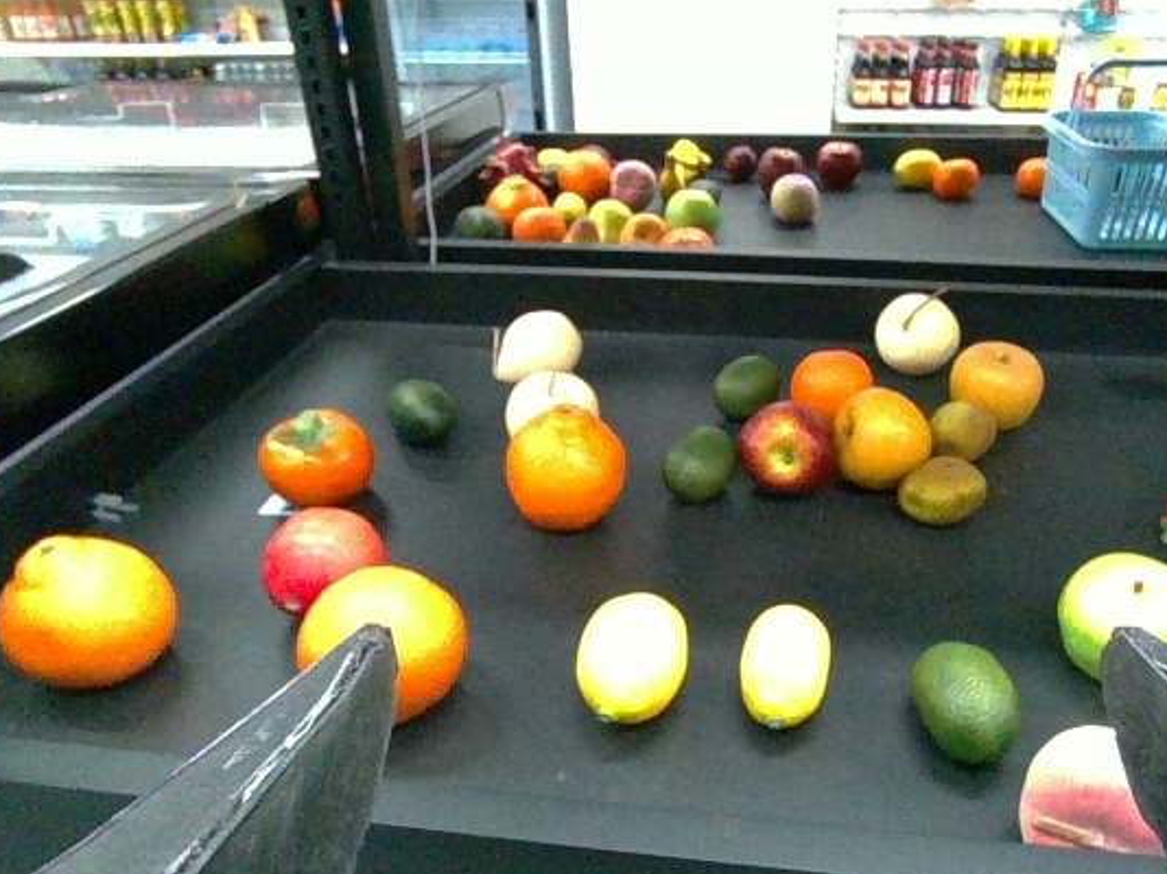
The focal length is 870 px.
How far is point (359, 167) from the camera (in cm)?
126.9
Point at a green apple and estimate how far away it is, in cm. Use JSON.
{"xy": [1130, 606], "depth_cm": 54.3}
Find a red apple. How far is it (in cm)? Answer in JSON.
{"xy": [322, 560], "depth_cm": 59.1}
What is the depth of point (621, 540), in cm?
70.3
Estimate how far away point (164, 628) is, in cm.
56.5
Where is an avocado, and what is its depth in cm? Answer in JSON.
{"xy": [964, 700], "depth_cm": 49.6}
